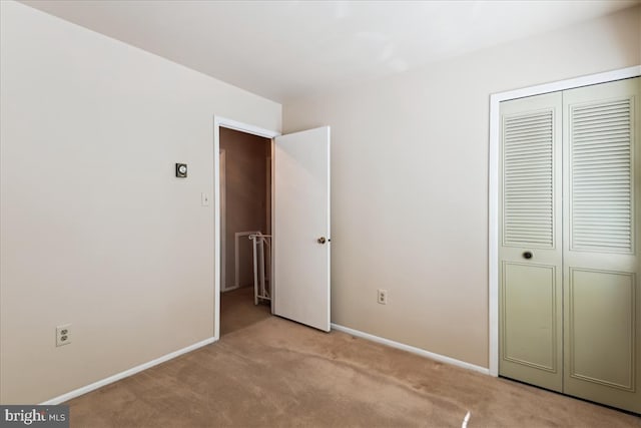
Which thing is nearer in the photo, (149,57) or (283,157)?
(149,57)

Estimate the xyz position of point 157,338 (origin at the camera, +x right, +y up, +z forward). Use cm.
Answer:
(-127, -97, 242)

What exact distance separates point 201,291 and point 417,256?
1886 millimetres

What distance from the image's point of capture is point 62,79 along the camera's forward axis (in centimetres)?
193

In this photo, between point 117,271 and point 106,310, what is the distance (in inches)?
10.5

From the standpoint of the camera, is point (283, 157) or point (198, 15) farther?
point (283, 157)

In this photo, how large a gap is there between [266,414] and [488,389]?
57.4 inches

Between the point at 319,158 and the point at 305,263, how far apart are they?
3.45 ft

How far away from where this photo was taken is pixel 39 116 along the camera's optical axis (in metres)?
1.84

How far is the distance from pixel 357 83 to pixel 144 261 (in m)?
2.36

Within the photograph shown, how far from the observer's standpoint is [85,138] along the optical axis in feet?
6.64

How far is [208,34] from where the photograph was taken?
209 cm

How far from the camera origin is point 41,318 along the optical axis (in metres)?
1.85

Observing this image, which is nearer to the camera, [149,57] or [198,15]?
[198,15]

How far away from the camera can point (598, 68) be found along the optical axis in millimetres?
1891

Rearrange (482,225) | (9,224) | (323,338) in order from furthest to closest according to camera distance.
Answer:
(323,338), (482,225), (9,224)

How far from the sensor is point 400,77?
2656 millimetres

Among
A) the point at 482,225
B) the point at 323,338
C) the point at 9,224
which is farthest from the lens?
the point at 323,338

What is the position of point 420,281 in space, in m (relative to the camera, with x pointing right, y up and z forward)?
(0.83, -0.56, 2.59)

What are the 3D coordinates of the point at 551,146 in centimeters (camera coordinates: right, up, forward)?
(151, 44, 203)

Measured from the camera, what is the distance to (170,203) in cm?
249

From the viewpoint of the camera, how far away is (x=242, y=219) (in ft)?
15.9

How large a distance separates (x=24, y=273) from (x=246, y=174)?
10.8 feet
